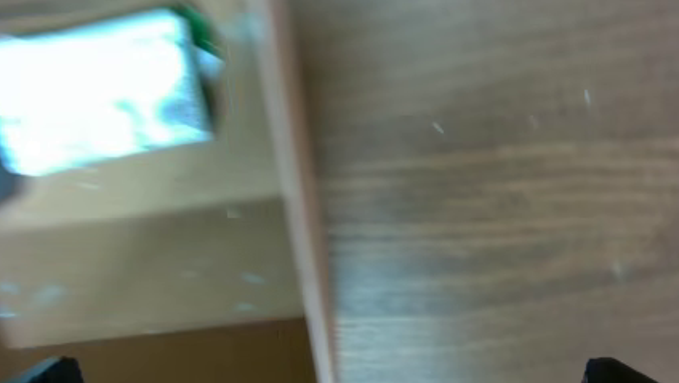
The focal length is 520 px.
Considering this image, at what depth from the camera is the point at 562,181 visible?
257 millimetres

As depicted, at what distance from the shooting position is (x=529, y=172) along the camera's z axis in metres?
0.254

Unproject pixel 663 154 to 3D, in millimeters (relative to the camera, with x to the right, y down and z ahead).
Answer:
(156, -18, 254)

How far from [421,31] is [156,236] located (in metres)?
0.161

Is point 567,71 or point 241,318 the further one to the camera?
point 241,318

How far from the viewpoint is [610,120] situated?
0.247 meters

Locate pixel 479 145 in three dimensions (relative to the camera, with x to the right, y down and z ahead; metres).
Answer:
(0.066, -0.022, 0.249)

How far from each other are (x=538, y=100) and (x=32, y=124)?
0.725 ft

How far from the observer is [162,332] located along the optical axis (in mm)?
277

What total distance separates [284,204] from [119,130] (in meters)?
0.083

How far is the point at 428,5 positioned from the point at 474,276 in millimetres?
138

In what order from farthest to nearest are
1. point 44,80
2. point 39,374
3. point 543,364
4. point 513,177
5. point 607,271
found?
1. point 543,364
2. point 607,271
3. point 513,177
4. point 44,80
5. point 39,374

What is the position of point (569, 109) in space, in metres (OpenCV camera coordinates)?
(0.107, -0.038, 0.244)

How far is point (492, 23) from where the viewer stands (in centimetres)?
22.9

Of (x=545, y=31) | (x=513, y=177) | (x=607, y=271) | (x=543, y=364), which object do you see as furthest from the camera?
(x=543, y=364)

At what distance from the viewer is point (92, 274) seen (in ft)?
0.868

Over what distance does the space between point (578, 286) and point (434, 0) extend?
0.167 metres

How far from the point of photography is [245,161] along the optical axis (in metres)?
0.246

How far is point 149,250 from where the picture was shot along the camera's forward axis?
0.261m

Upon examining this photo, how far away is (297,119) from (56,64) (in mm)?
101

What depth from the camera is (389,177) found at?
0.829ft

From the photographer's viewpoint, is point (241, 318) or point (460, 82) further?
point (241, 318)

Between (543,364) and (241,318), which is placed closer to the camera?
(241,318)
